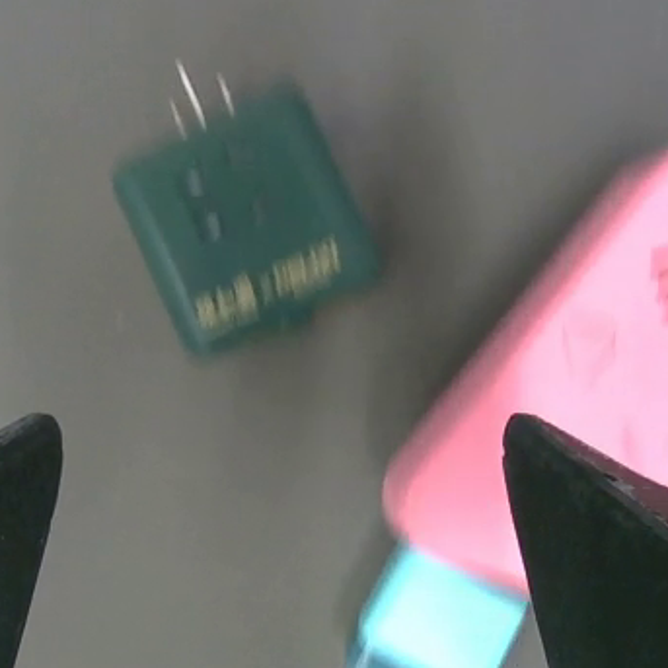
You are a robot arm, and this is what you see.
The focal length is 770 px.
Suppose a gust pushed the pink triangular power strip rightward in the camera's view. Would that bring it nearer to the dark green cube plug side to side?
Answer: no
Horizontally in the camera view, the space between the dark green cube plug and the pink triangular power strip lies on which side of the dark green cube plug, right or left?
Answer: right
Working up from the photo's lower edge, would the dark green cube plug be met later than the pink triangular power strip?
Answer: yes
